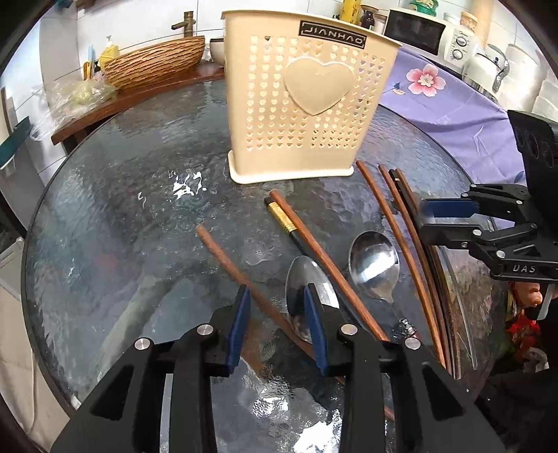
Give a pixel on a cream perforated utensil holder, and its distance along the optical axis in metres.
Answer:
[307, 104], 0.144 metres

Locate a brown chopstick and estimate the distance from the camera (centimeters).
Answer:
(227, 258), 15.3 centimeters

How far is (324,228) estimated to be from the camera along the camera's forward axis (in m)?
0.178

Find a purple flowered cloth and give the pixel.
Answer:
[446,101]

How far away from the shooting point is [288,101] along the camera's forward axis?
141 millimetres

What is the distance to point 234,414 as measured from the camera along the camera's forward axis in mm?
90

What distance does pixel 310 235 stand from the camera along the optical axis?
0.163m

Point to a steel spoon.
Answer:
(307, 278)

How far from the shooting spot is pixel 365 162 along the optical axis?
0.824ft

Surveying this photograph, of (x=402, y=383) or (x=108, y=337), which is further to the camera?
(x=108, y=337)

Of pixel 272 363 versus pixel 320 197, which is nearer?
pixel 272 363

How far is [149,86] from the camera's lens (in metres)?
0.458

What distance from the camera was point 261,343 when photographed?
120 millimetres

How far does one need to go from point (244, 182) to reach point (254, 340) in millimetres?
140

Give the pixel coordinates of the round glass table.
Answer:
(132, 194)

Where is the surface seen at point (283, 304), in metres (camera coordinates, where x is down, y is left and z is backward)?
(0.046, -0.003, -0.137)

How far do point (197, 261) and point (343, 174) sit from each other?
0.171m

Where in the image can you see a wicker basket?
[153, 66]

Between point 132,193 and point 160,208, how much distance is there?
5.0cm

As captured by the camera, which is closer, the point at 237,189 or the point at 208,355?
the point at 208,355

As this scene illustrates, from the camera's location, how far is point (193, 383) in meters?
0.050

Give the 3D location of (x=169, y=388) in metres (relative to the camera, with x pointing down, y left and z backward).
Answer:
(0.095, 0.067, -0.094)

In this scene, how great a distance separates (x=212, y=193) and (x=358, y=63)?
0.564 ft
